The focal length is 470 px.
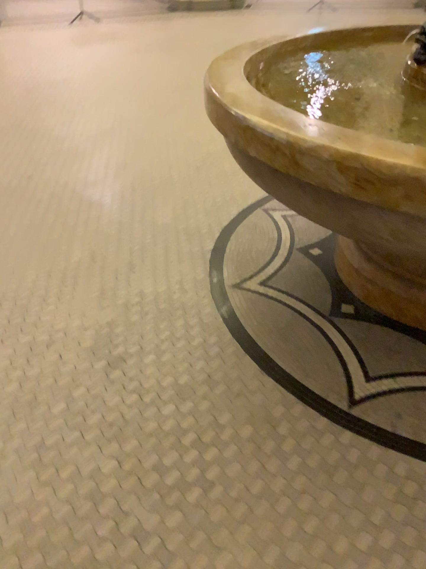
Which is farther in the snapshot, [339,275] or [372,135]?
[339,275]

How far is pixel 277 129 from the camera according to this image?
111 cm

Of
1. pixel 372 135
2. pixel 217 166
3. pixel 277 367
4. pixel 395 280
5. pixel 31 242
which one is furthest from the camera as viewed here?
pixel 217 166

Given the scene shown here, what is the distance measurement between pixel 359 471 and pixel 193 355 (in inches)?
25.3

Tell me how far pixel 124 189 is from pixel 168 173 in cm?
32

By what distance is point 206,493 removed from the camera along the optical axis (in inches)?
48.1

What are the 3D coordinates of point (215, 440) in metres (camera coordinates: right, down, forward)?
(0.01, 0.46, 1.35)

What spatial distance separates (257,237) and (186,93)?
276 centimetres

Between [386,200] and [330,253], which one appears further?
[330,253]

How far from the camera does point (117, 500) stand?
1.21m

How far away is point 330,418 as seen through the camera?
1.39 meters

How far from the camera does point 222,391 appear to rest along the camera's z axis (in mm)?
1497

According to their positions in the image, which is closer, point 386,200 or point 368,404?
point 386,200

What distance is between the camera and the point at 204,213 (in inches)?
97.1

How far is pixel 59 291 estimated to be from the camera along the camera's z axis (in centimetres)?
195

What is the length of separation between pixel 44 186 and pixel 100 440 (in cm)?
190

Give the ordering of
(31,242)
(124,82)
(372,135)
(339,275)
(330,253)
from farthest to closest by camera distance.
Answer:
(124,82), (31,242), (330,253), (339,275), (372,135)

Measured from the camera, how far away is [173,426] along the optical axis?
1.39 meters

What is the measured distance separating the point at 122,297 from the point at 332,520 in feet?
3.68

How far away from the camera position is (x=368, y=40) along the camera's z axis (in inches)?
85.4

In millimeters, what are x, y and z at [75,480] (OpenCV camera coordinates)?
(-367, 541, 1260)

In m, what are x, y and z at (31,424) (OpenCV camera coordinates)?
(-0.55, 0.44, 1.41)

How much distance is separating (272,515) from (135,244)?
1396 millimetres
